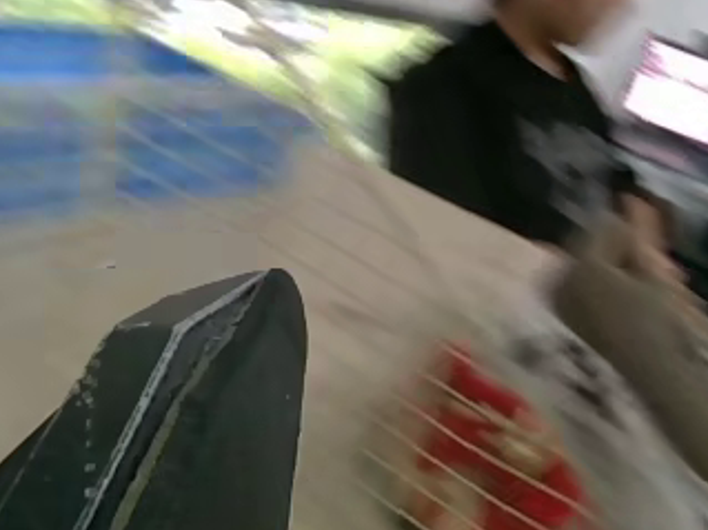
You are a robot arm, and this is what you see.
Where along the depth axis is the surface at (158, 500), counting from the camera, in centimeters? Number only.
6.4
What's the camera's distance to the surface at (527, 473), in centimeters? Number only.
34.7
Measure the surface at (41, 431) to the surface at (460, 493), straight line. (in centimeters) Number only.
30.0
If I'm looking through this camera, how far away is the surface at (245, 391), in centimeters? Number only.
8.0
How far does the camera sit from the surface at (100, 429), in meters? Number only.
0.068
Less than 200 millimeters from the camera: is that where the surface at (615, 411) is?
No
